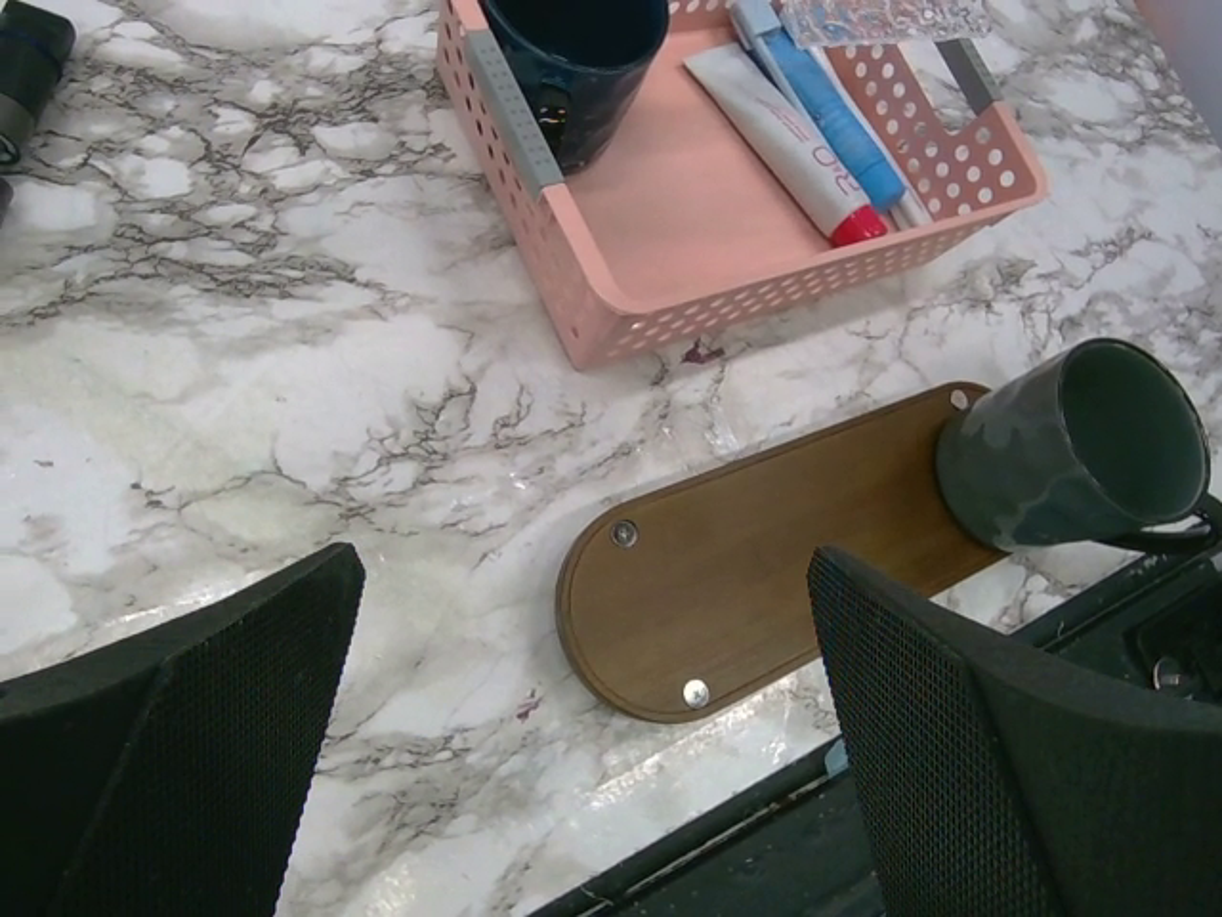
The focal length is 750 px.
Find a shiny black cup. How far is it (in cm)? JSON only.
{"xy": [1131, 472], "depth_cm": 37.5}
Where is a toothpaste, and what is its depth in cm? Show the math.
Pixel: (778, 132)
Edges: (766, 162), (812, 125)
Span in pixels = sqrt((812 - 766)^2 + (162 - 125)^2) = 59 px
Real span: about 3.4 cm
Distance from the camera = focal length * real span / span in pixels = 750 * 3.4 / 59 = 43.2 cm
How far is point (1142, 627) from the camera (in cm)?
45.4
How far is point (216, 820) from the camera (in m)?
0.098
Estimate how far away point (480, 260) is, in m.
0.381
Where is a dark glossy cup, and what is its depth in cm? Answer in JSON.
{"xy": [592, 71], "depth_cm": 32.8}
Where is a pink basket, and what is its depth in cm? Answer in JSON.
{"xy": [676, 239], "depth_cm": 42.3}
